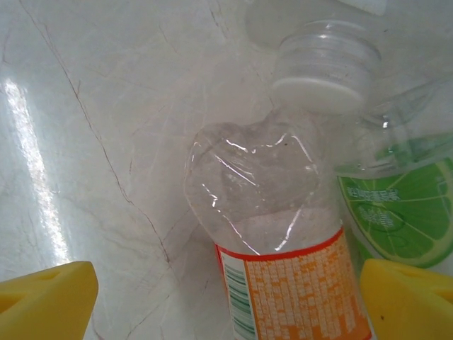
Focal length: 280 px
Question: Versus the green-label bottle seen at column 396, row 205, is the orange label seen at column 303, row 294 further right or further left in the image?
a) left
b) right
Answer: a)

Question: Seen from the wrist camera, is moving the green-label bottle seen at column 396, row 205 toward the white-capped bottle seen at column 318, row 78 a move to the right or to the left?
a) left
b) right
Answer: a)

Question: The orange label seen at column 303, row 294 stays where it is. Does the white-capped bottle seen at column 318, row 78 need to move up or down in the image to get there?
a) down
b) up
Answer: a)

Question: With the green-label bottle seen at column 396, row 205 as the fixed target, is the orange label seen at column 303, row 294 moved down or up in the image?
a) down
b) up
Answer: b)

